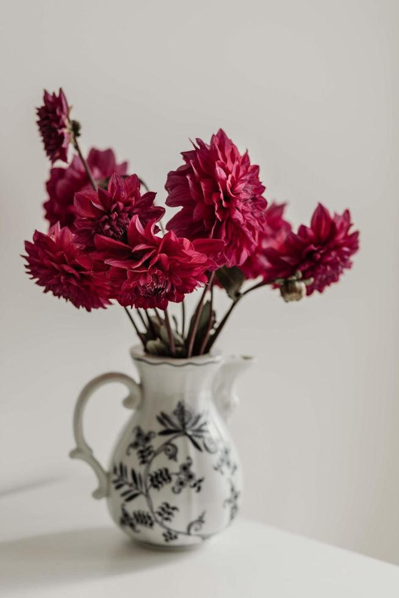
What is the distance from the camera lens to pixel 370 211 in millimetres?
1348

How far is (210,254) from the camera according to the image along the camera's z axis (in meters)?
0.66

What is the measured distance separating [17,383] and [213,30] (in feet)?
1.98

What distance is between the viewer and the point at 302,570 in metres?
0.82

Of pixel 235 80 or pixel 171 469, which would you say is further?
pixel 235 80

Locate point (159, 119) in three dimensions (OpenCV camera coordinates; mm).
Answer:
(-60, -268, 1077)

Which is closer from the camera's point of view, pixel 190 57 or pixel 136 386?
pixel 136 386

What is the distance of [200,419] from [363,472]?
2.38ft

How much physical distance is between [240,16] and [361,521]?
1.00 m

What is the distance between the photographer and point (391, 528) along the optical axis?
1.51 metres

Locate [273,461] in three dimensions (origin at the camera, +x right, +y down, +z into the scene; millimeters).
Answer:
(137, 300, 1329)

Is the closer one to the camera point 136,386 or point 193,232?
point 193,232

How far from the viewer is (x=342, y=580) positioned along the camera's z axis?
794 millimetres

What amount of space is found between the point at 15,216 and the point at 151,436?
1.15ft

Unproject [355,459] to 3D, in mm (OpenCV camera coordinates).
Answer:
(311, 319, 1430)

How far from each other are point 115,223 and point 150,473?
323 mm

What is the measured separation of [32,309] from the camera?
0.99m

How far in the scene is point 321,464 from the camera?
1390mm

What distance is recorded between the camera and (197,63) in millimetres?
1100

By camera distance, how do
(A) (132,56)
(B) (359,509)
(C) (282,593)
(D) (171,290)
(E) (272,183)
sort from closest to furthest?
(D) (171,290), (C) (282,593), (A) (132,56), (E) (272,183), (B) (359,509)

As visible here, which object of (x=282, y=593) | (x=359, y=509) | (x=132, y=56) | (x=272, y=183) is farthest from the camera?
(x=359, y=509)

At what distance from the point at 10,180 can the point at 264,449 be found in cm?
67

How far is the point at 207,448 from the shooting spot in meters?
0.83
